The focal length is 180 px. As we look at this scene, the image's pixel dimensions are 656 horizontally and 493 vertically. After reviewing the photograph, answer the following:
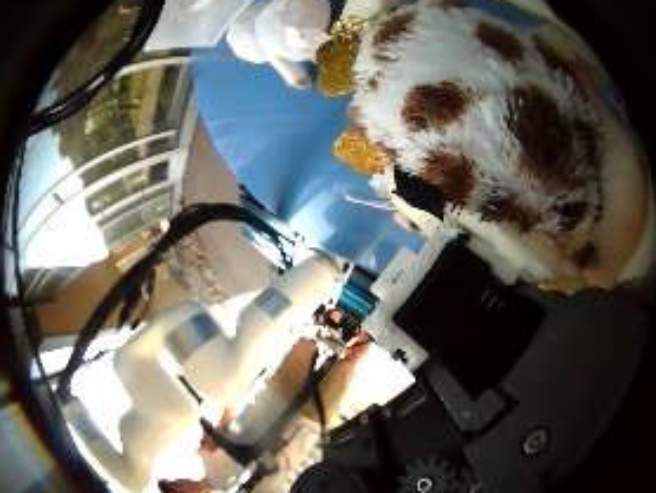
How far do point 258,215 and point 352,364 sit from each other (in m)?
0.859

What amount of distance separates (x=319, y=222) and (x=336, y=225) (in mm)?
31

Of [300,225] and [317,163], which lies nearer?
[317,163]

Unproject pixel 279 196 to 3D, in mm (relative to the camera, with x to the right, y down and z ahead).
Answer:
(-85, -87, 305)

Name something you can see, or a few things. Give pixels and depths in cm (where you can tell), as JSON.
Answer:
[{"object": "blue cloth", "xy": [248, 109], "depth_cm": 24.3}, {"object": "white plush toy", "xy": [508, 121]}]

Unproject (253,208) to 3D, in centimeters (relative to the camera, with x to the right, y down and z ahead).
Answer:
(-19.4, -9.9, 44.5)

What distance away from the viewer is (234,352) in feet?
0.729

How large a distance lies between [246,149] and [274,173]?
87 millimetres

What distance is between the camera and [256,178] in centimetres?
31.7

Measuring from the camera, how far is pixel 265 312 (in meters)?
0.267

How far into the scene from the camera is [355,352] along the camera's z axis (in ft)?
2.910

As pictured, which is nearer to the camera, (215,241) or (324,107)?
(324,107)

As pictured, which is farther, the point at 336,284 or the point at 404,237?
the point at 336,284

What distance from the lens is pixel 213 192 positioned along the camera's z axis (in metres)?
2.056

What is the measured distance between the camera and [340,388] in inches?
28.15

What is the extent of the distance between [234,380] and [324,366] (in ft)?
2.105

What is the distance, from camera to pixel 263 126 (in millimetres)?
247

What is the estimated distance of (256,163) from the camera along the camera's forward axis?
0.299 m
